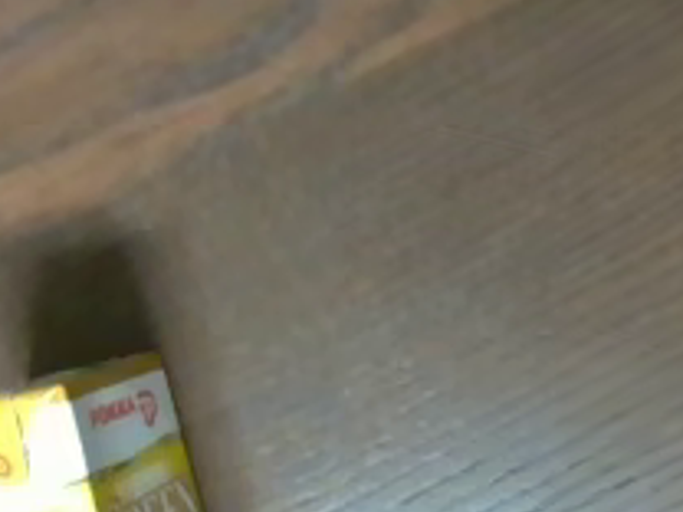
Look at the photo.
<question>Find the distance between the spot at <205, 86> and the camera. [centimetres] Answer in JSON.</question>
<answer>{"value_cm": 28.3}</answer>
<question>Work out how far the spot at <402, 484> is from the camera's viewpoint. [centimetres] Answer in JSON.</question>
<answer>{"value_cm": 27.4}</answer>
<question>How far away from the viewer does the spot at <425, 267> sit, in centimetres? Answer in JSON.</question>
<answer>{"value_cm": 27.2}</answer>
<question>What distance is the spot at <582, 224> from the camera at, in centimetres? Answer in JSON.</question>
<answer>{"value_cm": 26.3}</answer>
<question>Distance from the spot at <425, 267> to the spot at <382, 448>, in centimetres? Answer in JSON.</question>
<answer>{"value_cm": 4.8}</answer>
<question>How far is it from the spot at <205, 86> over to the spot at <303, 201>, in centimetres? Answer in JSON.</question>
<answer>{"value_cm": 3.8}</answer>
<question>please estimate depth for the spot at <520, 497>
[centimetres] Answer in JSON.</question>
<answer>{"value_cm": 26.8}</answer>
<question>What depth would a depth sensor at the camera report for the spot at <382, 448>, in centimetres? Answer in JSON.</question>
<answer>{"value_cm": 27.5}</answer>
